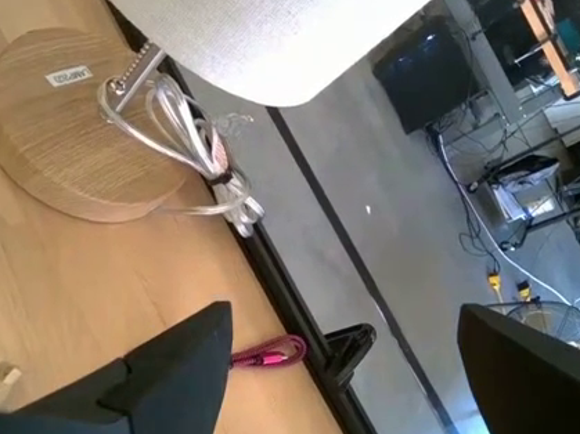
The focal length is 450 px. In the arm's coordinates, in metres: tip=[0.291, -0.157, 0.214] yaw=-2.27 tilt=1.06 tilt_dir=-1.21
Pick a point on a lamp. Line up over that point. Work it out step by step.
Lamp: at (269, 47)
Going straight down, the gripper lands at: (64, 420)
Error right in the picture ≈ -0.010 m, ignoring height (the point only appears right of the landing spot because of the viewpoint)
Error up in the picture ≈ 0.121 m
Picture right, in the arm's axes = (cos(yaw), sin(yaw)) = (cos(-2.27), sin(-2.27)) = (-0.644, -0.765)
Picture up, in the arm's axes = (-sin(yaw), cos(yaw)) = (0.765, -0.644)
Move = error right · picture right + error up · picture up = -0.010 · (-0.644, -0.765) + 0.121 · (0.765, -0.644) = (0.099, -0.070) m
Target = tip + move = (0.291, -0.157) + (0.099, -0.070) = (0.390, -0.227) m
Distance to move = √(0.099² + (-0.070)²) = 0.121 m
Lined up before moving (within 0.02 m)? 0.121 ≥ 0.02, so no
